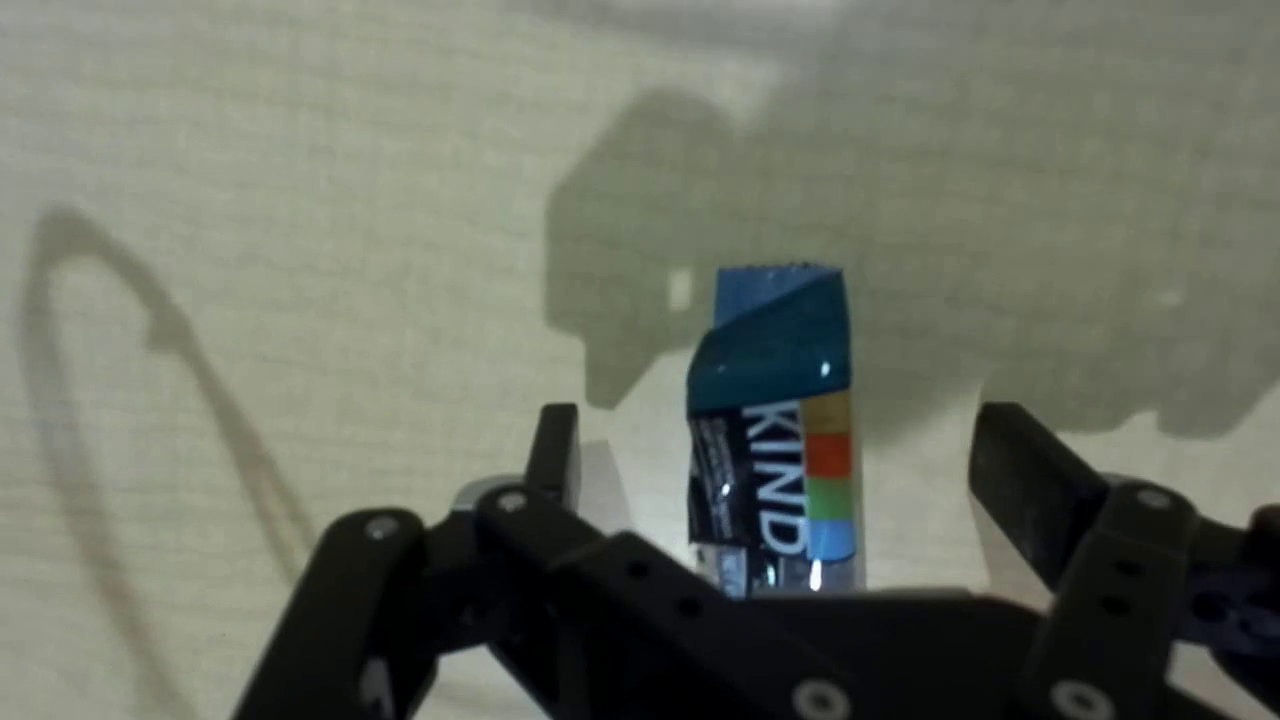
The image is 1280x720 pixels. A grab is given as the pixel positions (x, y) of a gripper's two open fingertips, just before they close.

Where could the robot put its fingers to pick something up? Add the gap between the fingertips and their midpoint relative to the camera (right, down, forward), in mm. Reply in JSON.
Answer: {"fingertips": [[649, 416], [897, 421]], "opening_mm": 56, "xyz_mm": [29, 13, 169]}

